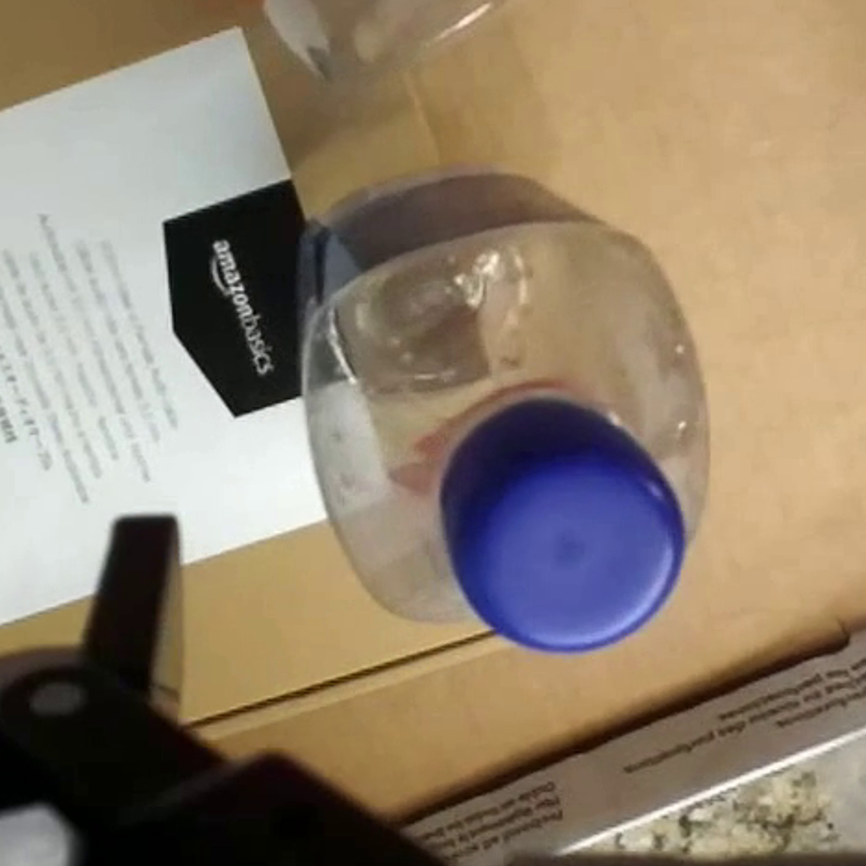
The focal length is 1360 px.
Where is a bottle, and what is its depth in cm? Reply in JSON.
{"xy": [506, 406], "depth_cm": 18.6}
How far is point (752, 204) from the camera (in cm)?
35.7
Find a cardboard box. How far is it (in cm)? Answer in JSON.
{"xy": [761, 73], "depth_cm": 34.5}
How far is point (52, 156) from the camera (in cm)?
32.9
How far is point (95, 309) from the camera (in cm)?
34.2
